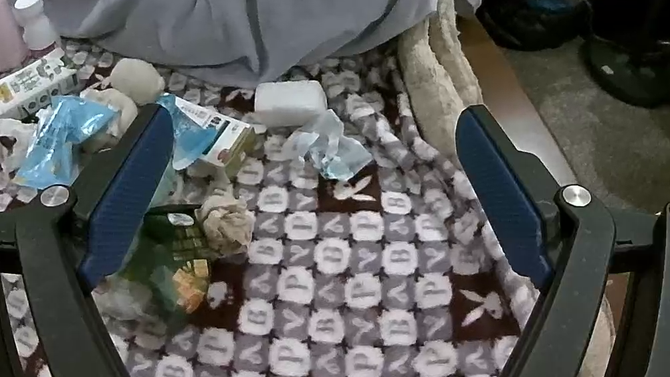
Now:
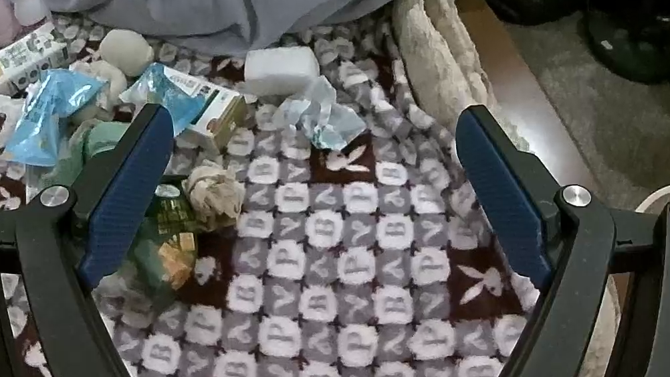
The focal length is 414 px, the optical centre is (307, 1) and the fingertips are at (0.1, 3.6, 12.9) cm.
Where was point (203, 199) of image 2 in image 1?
[216, 227]
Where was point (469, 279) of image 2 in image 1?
[471, 303]
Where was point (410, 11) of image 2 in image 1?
[415, 46]
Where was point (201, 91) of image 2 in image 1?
[212, 122]
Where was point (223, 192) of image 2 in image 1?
[236, 221]
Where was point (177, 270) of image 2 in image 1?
[191, 295]
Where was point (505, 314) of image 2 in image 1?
[505, 335]
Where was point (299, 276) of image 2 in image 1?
[308, 301]
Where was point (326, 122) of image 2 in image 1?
[334, 154]
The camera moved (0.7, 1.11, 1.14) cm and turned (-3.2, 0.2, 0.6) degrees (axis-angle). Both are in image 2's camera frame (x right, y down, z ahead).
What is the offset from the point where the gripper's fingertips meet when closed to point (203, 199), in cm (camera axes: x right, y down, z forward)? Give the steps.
Same point in image 1: (216, 227)
Lens distortion: large, but it has little effect on this depth
With the camera's turn undone = (216, 227) rotated by (3.2, -0.2, -0.6) degrees = (219, 199)
Shift in x = 219 - 203 = 16 px
Pixels from centre = 219 - 307 = -88 px
Depth = (focal length * move right - pixels from centre * move ahead) / shift = (414 * 0.7 - (-88) * 1.14) / 16 = (289.8 - (-100.32)) / 16 = 390.12 / 16 = 24.4 cm
Right of the camera: about -6.9 cm
Down from the camera: about 13.0 cm
Offset = (right, down, depth) - fingertips = (-6.9, 13.0, 24.4) - (0.1, 3.6, 12.9) = (-7.0, 9.4, 11.5) cm
If I closed now, would that point be between the fingertips? no
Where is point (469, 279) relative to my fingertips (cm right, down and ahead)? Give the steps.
Same point in image 1: (471, 303)
Lens distortion: too large to triangulate
Estimated depth: about 19.8 cm
Right of the camera: about 10.0 cm
Down from the camera: about 17.1 cm
Offset = (right, down, depth) - fingertips = (10.0, 17.1, 19.8) - (0.1, 3.6, 12.9) = (9.9, 13.5, 6.9) cm
If I closed now, would that point be between the fingertips? no
